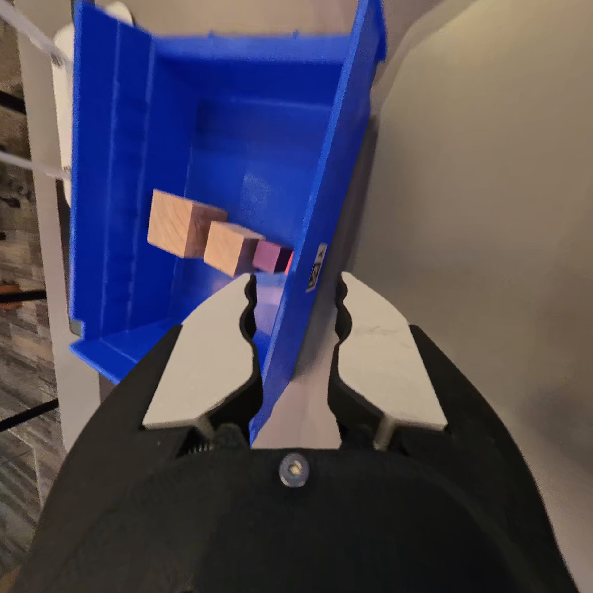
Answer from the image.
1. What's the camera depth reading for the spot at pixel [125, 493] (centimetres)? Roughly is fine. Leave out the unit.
5
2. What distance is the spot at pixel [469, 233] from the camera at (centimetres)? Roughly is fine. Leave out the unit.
19
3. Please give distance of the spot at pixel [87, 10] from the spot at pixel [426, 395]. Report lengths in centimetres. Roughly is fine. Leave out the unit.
32
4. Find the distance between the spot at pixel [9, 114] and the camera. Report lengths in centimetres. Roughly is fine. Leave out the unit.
170
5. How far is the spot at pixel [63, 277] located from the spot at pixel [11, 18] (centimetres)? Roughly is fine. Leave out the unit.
32
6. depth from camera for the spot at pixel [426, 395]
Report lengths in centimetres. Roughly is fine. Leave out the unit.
7
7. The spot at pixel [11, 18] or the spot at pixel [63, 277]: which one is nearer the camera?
spot at pixel [11, 18]
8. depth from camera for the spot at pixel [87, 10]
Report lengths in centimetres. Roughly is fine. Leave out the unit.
18
